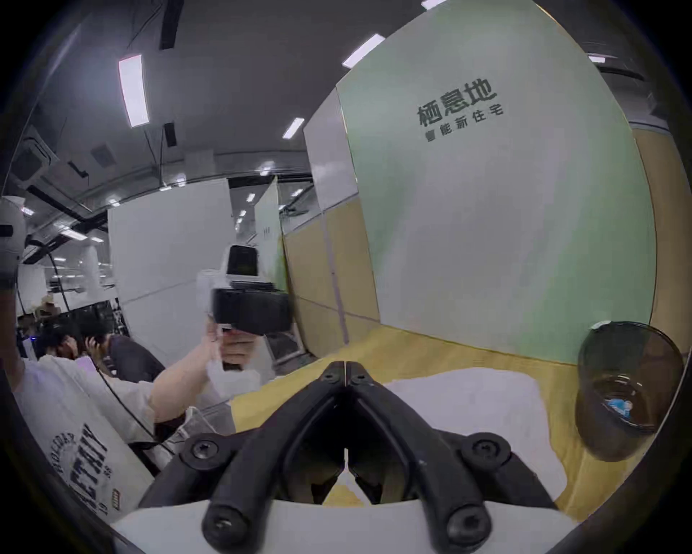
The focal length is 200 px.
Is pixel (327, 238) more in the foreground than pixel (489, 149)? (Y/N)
N.
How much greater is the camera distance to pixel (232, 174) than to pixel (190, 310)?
3.5 meters.
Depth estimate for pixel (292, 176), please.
5.9 meters.
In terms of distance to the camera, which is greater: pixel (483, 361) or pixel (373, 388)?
Pixel (483, 361).
